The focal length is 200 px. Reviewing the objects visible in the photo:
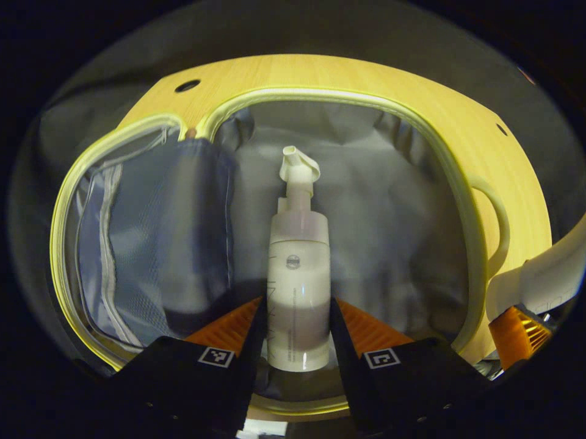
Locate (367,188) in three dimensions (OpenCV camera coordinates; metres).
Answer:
(0.073, -0.035, 0.180)

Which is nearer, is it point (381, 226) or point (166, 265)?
point (166, 265)

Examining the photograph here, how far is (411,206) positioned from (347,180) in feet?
0.233

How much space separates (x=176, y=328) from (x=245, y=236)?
0.105 metres

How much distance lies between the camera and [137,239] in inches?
5.19

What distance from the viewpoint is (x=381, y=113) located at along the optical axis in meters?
0.154

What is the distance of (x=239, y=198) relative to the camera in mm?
178

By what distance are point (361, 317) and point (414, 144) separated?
19.1 centimetres

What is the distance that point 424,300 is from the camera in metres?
0.137

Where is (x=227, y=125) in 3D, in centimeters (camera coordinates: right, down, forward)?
(-6.0, -9.7, 15.3)

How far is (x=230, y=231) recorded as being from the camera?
0.535 ft

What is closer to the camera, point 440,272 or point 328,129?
point 440,272

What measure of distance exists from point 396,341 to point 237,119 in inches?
8.83

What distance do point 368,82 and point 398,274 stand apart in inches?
14.56

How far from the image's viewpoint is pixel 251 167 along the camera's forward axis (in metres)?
0.189

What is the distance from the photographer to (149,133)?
151mm

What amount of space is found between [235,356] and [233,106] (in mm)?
202

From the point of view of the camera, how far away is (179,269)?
0.103m

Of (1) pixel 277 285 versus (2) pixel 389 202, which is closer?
(1) pixel 277 285

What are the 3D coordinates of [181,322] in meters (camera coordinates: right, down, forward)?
(-0.072, 0.075, 0.094)

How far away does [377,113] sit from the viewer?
6.06 inches
